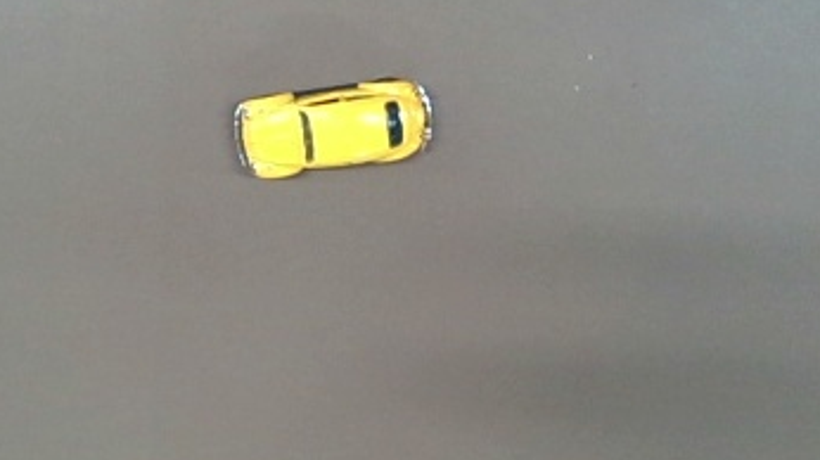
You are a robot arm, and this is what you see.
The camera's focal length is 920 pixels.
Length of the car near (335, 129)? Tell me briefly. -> Somewhere around 114 millimeters.
